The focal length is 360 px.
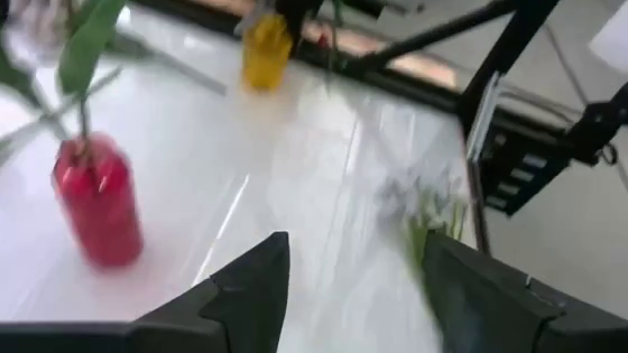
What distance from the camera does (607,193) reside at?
2181mm

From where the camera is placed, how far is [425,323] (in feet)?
1.268

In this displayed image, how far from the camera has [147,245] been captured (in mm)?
370

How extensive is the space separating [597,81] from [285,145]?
401.5 cm

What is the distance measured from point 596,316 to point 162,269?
365 millimetres

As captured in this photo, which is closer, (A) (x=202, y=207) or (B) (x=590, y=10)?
(A) (x=202, y=207)

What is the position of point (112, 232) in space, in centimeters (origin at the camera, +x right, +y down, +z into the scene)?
(-17.0, 4.8, 31.1)

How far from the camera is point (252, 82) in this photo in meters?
0.569

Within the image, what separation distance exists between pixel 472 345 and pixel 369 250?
36.2 centimetres

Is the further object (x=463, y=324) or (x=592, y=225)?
(x=592, y=225)

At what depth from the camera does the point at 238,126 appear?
517mm

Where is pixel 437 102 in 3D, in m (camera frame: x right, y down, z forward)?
(0.234, -0.140, 0.681)

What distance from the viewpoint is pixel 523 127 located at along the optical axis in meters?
0.690

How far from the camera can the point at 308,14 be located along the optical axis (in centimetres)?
59.4

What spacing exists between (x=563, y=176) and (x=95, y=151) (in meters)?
2.554

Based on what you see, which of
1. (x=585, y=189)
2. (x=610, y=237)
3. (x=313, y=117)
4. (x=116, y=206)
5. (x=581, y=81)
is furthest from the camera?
(x=581, y=81)

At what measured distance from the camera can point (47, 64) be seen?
50.4 centimetres
